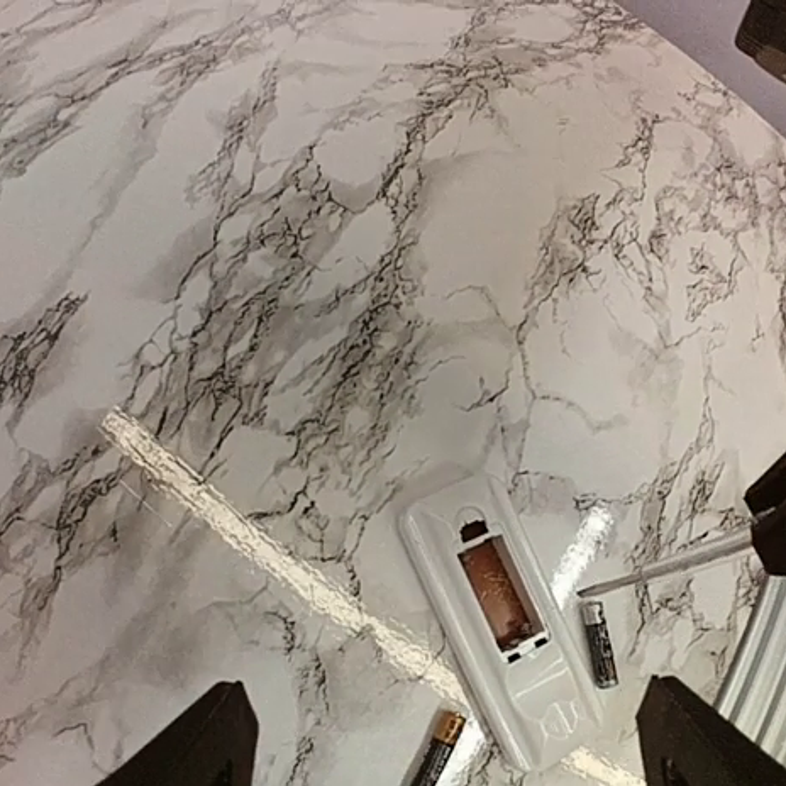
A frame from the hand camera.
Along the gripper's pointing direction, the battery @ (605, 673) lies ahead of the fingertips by 0.108 m.
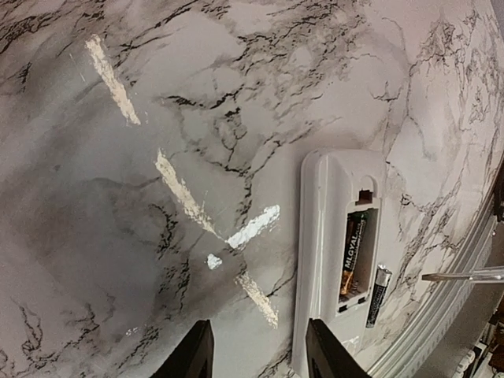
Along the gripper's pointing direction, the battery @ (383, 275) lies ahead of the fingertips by 0.057 m.
